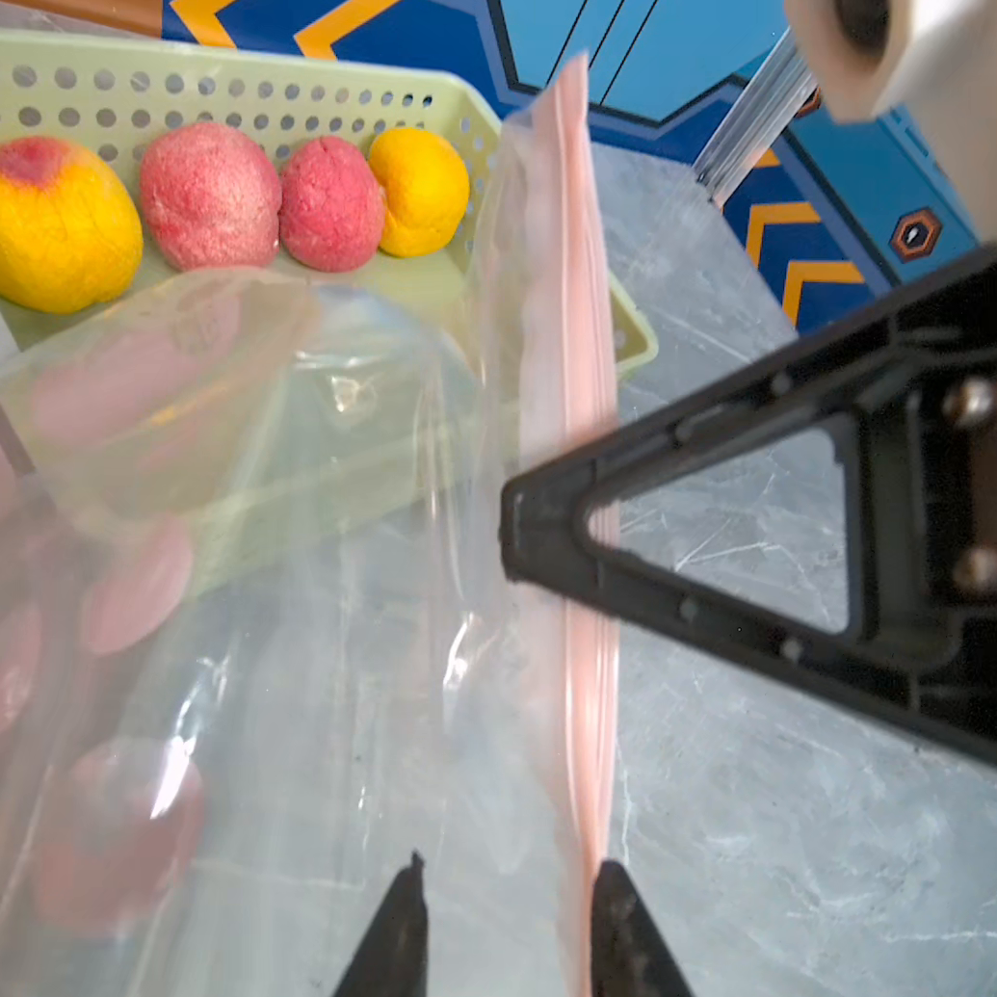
Judging by the wrist camera, the tool tip reaches alignment with the green basket at 170,90 by moving up.
In the gripper's forward direction, the gap from the tips to the green basket at 170,90 measures 29.1 centimeters.
